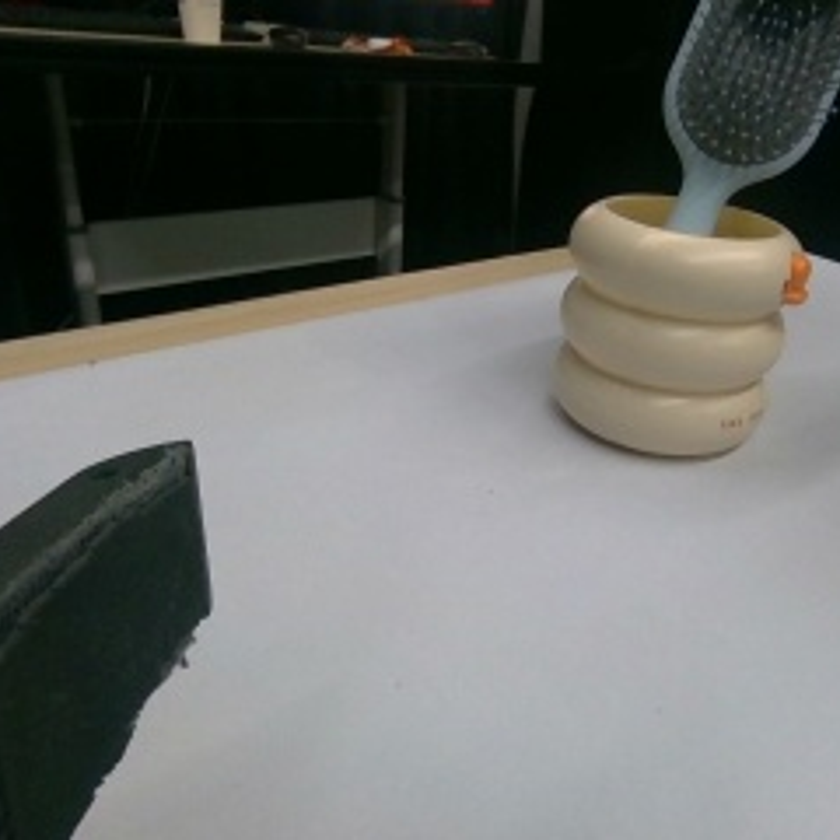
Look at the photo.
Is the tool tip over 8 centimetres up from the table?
yes

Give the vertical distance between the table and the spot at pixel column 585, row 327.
5.4 centimetres

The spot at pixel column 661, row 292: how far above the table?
7.9 centimetres

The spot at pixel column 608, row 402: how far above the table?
2.5 centimetres

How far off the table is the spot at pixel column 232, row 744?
0.0 centimetres

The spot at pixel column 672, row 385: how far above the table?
4.0 centimetres

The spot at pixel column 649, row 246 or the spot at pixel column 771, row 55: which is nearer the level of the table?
the spot at pixel column 649, row 246

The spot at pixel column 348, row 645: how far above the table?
0.0 centimetres

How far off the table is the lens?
17.2 centimetres

